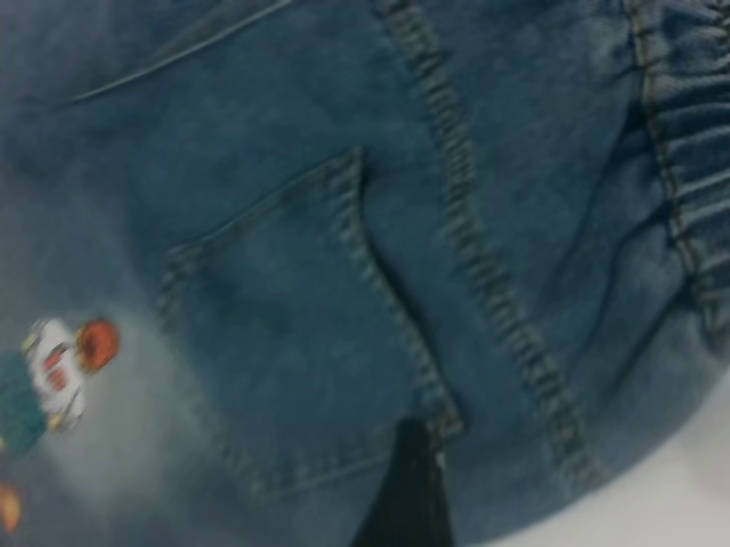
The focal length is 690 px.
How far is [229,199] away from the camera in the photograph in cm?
29.5

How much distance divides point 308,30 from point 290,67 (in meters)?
0.016

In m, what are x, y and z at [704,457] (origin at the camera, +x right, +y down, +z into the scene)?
(0.105, 0.055, 0.214)

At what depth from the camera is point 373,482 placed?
269mm

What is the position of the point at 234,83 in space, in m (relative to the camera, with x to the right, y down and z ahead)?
(-0.049, -0.077, 0.274)

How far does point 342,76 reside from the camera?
0.251m

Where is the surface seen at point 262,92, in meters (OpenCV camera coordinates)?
(-0.037, -0.072, 0.269)

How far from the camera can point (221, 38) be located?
27.2 cm

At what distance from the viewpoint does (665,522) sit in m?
0.226

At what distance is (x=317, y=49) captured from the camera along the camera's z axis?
0.828 feet

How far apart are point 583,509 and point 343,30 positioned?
0.604 ft

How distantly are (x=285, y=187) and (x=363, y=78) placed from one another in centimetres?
5.5

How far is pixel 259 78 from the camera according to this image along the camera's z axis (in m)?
0.267

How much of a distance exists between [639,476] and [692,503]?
1.8 cm

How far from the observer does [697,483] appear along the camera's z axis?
0.220 meters

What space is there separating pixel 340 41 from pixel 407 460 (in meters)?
0.180

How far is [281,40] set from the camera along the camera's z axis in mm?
258
